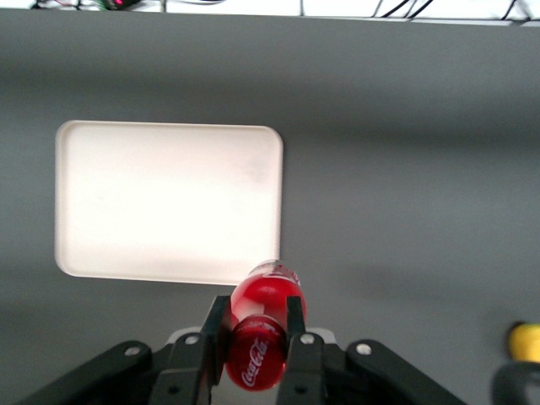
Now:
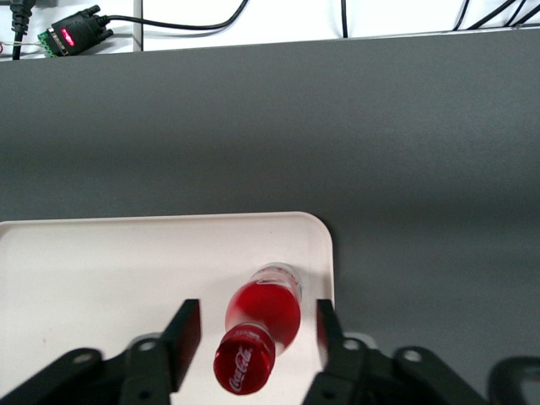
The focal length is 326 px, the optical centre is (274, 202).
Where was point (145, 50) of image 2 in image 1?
[168, 11]
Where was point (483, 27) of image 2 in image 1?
[389, 16]
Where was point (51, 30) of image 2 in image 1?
out of view
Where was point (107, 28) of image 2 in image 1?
out of view
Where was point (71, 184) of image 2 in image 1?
[116, 99]
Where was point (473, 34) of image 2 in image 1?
[385, 21]
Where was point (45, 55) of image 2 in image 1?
[98, 8]
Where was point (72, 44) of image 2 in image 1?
[119, 2]
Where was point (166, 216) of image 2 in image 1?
[179, 125]
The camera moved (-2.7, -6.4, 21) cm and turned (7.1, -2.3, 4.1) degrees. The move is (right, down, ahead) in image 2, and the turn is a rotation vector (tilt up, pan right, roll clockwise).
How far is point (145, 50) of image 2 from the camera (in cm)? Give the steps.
In image 1: (168, 11)
Lens distortion: small
With the camera's turn undone = (168, 11) rotated by (-7.1, 2.3, -4.1) degrees = (177, 71)
Parallax in x = 177 − 145 = 32 px
Pixels from centre = 177 − 274 = -97 px
Depth = (focal length × move right − pixels from centre × move ahead) / parallax = (326 × (-2.7) − (-97) × 21) / 32 = (-880.2 − (-2037)) / 32 = 1156.8 / 32 = 36.1 cm
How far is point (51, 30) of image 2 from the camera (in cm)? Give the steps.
In image 1: out of view, so can't triangulate
Estimated depth ≈ 35.6 cm
